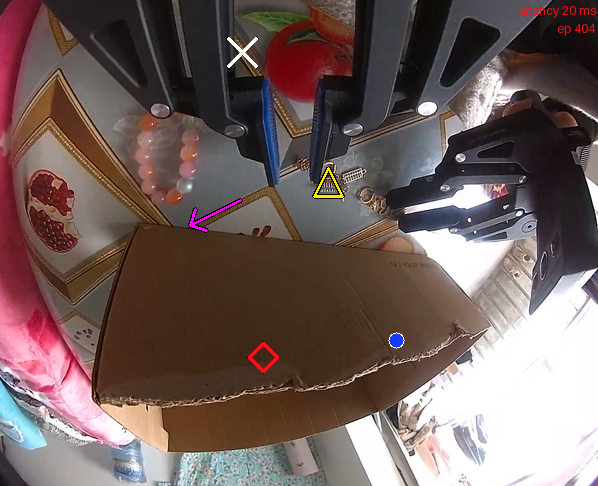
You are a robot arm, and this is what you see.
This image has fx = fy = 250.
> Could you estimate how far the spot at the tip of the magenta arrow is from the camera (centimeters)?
About 14.6 cm from the camera.
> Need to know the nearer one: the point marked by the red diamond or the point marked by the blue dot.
Pretty sure it's the point marked by the red diamond.
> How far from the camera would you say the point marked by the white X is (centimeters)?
I'd say 9.4 cm.
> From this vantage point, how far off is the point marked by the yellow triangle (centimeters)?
It's 15.9 cm away.
